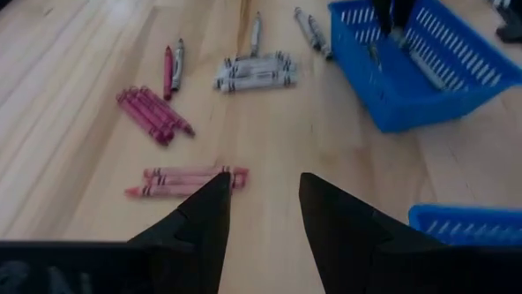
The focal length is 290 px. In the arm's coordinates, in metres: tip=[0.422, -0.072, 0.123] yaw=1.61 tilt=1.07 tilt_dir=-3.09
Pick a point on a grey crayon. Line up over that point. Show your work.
Grey crayon: pixel (178, 61)
Spot straight below the gripper: (262, 277)
Error right in the picture ≈ -0.089 m
Error up in the picture ≈ 0.235 m
Picture right, in the arm's axes = (cos(yaw), sin(yaw)) = (cos(1.61), sin(1.61)) = (-0.039, 0.999)
Picture up, in the arm's axes = (-sin(yaw), cos(yaw)) = (-0.999, -0.039)
Move = error right × picture right + error up × picture up = -0.089 × (-0.039, 0.999) + 0.235 × (-0.999, -0.039) = (-0.231, -0.098) m
Target = tip + move = (0.422, -0.072) + (-0.231, -0.098) = (0.191, -0.170) m
Distance to move = √((-0.231)² + (-0.098)²) = 0.251 m
Lined up already (within 0.02 m)? 0.251 ≥ 0.02, so no
